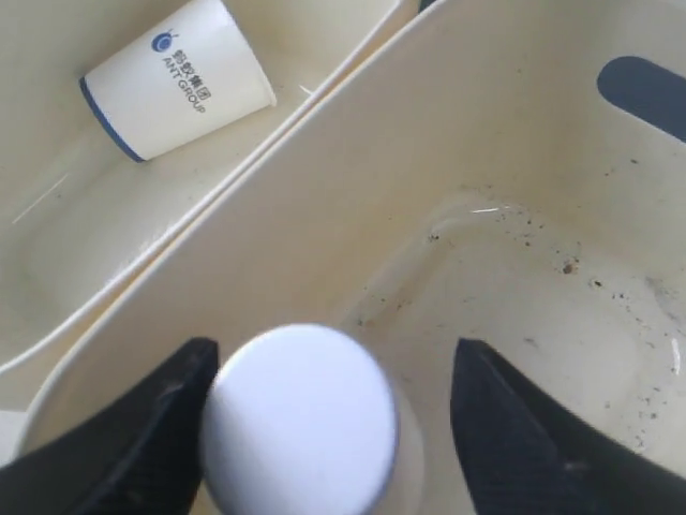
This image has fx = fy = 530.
[INFO] measured distance point (54,482) to the white paper cup at (177,78) (inches): 9.5
[INFO] closest between point (361,132) and point (98,163): point (361,132)
[INFO] depth of the white paper cup at (177,78) (inches): 10.7
[INFO] point (369,266) depth (from camera) (inches): 10.2
[INFO] point (541,411) camera depth (inches): 3.4
[INFO] point (146,126) camera range (inches): 11.1
[INFO] point (54,482) depth (from camera) (inches): 2.5
